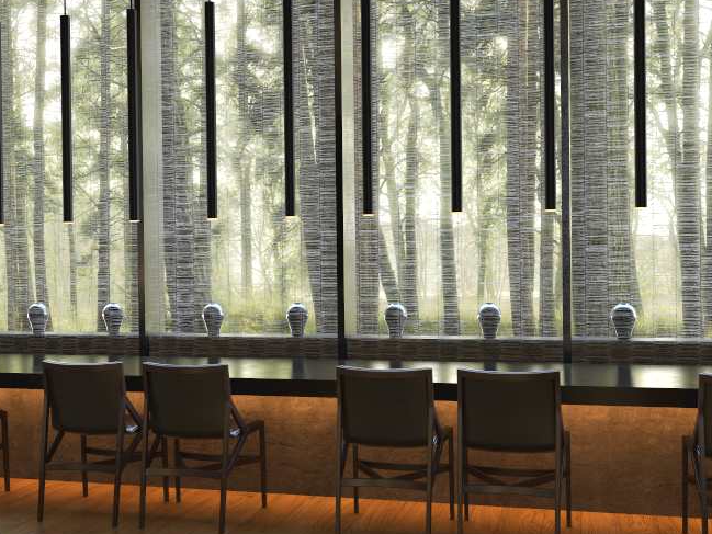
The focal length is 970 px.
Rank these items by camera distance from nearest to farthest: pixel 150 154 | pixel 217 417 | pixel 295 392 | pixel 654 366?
pixel 217 417 < pixel 295 392 < pixel 654 366 < pixel 150 154

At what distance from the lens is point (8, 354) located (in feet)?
21.8

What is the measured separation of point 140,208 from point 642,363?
11.9 ft

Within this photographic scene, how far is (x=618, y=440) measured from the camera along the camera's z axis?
16.7 feet

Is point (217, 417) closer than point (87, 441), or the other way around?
point (217, 417)

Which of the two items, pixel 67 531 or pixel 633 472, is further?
pixel 633 472

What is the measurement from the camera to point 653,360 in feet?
20.5

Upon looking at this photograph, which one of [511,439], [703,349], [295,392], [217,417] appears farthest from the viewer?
[703,349]

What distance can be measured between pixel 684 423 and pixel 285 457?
2141 millimetres

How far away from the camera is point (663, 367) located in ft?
18.2

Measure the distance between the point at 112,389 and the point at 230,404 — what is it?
0.65m

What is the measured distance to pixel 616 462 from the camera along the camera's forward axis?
200 inches

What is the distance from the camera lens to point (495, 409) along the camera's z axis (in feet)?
14.7

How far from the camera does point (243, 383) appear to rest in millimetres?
5204

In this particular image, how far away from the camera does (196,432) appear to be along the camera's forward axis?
4856 millimetres

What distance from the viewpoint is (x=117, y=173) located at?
2125 cm

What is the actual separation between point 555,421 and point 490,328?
2161mm

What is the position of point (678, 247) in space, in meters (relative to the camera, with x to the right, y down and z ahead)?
(2.02, -0.12, 6.21)

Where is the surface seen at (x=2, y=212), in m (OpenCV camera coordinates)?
(-2.21, -0.34, 5.97)

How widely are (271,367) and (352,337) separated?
1.12 meters

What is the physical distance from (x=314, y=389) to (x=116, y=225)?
8.89ft

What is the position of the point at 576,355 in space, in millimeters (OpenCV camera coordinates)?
(1426, 577, 6372)

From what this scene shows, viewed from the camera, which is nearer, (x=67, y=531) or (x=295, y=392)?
(x=67, y=531)
